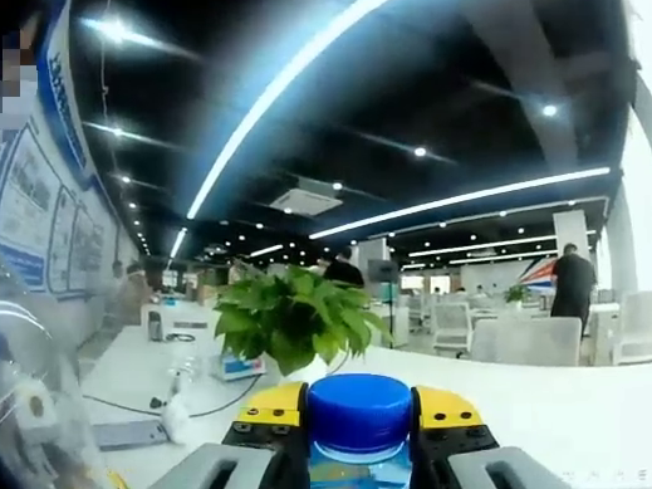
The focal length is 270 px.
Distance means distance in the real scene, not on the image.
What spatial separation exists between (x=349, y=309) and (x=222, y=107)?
2729mm

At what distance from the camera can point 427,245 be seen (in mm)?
4873

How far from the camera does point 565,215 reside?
10.294 ft

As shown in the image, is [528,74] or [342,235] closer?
[528,74]

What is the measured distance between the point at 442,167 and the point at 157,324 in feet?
11.481

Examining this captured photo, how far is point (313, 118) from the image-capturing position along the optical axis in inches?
107.14

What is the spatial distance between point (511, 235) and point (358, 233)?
3069 millimetres

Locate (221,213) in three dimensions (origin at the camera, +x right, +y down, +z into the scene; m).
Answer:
(-2.076, -0.629, 4.977)

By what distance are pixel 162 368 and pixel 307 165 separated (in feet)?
10.741

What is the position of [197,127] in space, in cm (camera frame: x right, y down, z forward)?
(-155.5, -138.0, 268.5)

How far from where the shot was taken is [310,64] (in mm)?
2005

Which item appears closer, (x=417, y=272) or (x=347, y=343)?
(x=347, y=343)

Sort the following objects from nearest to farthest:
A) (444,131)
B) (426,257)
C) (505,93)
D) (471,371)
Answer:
(471,371) → (505,93) → (444,131) → (426,257)

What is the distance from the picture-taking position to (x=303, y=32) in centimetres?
158.9

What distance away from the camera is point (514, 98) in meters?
1.894

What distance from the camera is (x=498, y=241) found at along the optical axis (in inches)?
169.59

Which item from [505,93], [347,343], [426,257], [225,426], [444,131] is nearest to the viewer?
[225,426]

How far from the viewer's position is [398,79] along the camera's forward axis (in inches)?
81.86

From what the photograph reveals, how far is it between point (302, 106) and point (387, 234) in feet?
10.654

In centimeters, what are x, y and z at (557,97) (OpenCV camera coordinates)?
(228.1, -159.2, 162.5)

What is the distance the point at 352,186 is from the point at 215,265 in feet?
10.326

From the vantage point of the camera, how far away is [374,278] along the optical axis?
3.718 m
